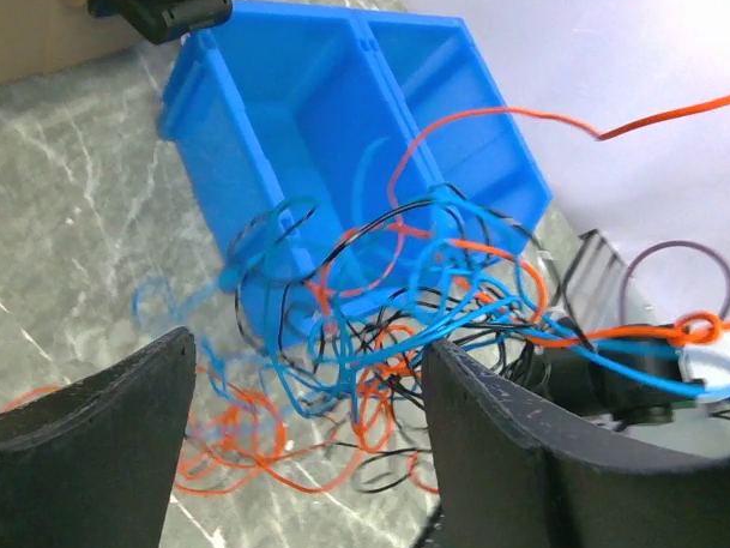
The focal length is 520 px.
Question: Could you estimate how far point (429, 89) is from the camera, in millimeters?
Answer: 563 mm.

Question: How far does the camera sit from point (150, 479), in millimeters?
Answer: 107 mm.

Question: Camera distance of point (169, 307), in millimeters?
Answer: 369 mm.

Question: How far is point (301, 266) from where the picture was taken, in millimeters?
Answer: 311 mm.

